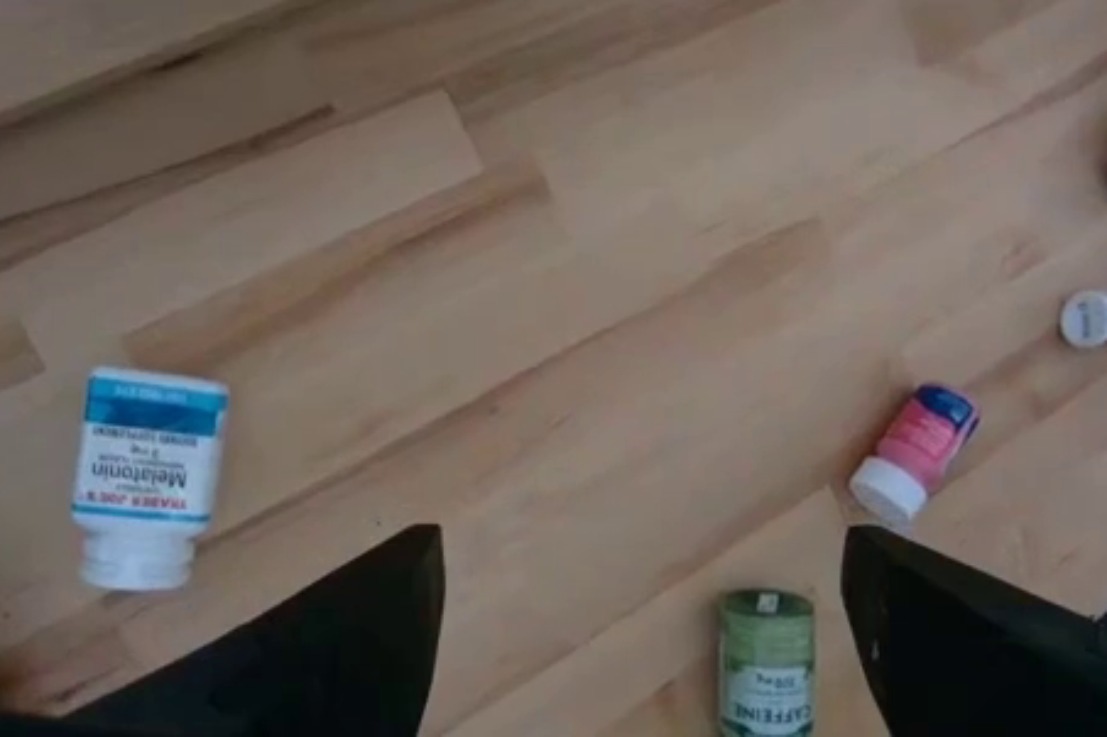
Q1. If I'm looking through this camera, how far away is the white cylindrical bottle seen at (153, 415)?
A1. 0.300 m

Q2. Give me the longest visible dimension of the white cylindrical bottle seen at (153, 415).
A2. 0.082 m

